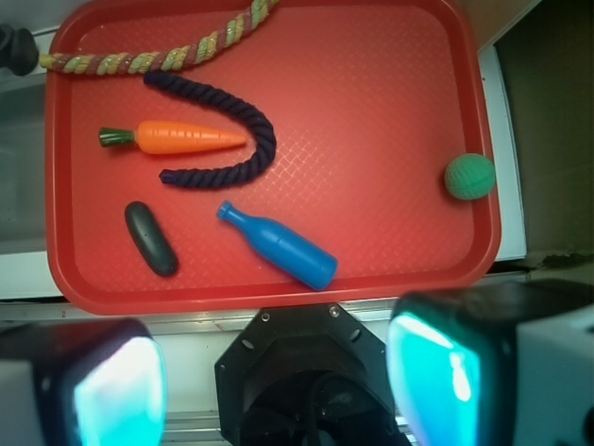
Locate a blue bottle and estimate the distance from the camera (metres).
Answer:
[278, 247], 0.258 metres

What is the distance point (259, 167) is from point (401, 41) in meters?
0.193

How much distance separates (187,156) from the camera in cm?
28.1

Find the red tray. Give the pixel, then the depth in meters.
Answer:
[370, 111], 0.298 meters

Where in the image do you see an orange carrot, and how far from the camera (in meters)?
(177, 139), 0.264 meters

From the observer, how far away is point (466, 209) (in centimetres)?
29.8

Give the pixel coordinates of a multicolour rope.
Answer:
(154, 55)

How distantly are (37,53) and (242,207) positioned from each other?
26.0 centimetres

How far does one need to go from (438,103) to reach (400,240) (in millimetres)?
139

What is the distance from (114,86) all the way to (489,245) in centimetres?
37.8

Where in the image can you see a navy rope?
[264,141]

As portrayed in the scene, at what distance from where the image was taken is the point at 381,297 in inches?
10.88

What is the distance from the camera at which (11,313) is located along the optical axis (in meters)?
0.261

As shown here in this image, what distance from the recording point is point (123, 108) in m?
0.277

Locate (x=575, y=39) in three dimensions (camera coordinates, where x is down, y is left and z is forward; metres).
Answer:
(-0.152, -0.231, 0.232)

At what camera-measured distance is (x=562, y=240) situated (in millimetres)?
272

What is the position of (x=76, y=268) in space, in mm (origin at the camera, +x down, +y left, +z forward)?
(42, 200, 265)

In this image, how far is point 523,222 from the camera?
0.307m

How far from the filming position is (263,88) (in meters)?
0.291

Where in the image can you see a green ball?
[469, 176]
